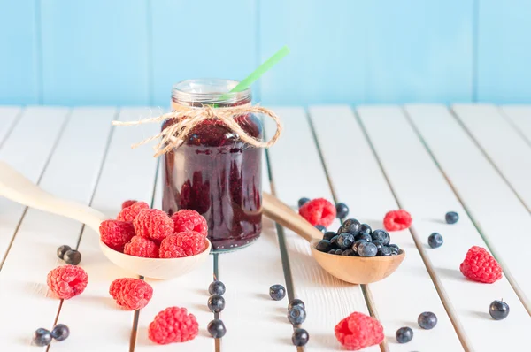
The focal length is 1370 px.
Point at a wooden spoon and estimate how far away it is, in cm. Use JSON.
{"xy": [332, 261], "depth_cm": 80.5}
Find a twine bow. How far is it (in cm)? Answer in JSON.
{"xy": [199, 117], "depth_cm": 81.0}
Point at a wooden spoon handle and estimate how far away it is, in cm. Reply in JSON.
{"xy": [288, 218], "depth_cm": 88.4}
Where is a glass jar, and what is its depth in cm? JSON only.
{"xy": [217, 166], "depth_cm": 83.0}
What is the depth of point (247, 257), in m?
0.848
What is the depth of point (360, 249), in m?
0.790
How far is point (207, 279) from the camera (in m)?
0.816
